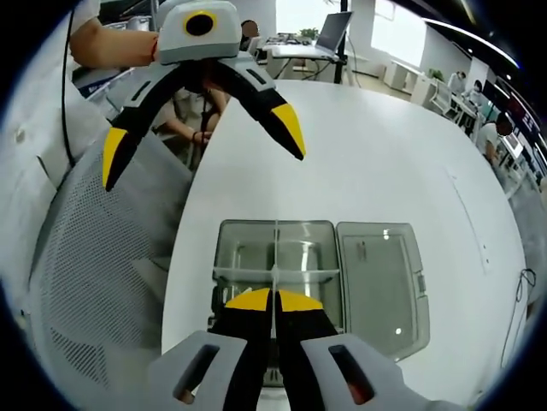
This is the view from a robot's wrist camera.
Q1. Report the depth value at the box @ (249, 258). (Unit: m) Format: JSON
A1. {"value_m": 0.204}

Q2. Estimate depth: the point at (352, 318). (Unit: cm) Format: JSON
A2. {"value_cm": 13.9}

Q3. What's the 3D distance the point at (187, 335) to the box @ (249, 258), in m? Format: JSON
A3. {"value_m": 0.122}

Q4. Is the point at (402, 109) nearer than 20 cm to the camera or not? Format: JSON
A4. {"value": false}

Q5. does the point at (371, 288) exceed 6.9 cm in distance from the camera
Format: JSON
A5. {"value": true}

